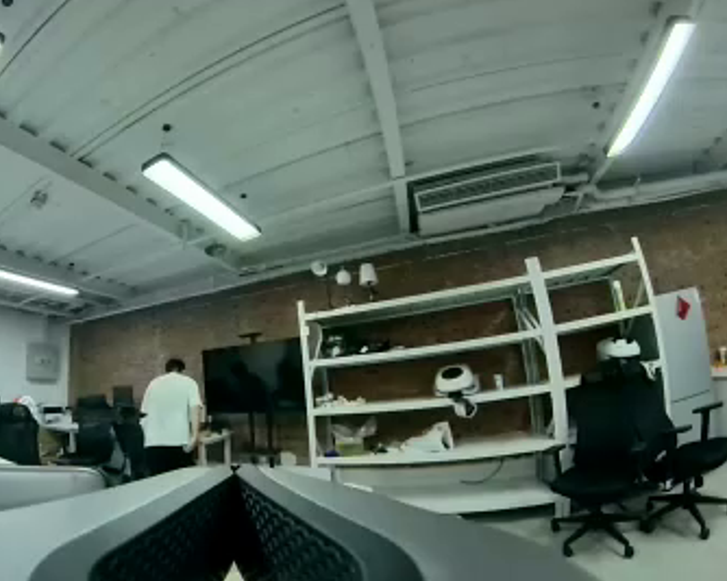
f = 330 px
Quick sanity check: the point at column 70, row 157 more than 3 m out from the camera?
No.

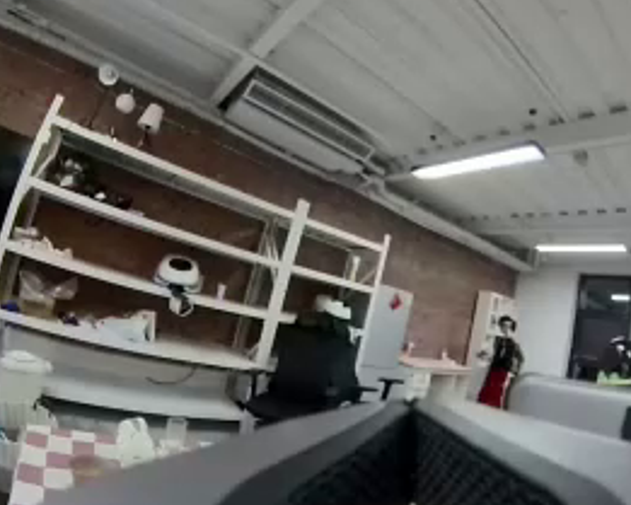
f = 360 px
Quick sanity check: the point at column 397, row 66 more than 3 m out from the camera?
No.

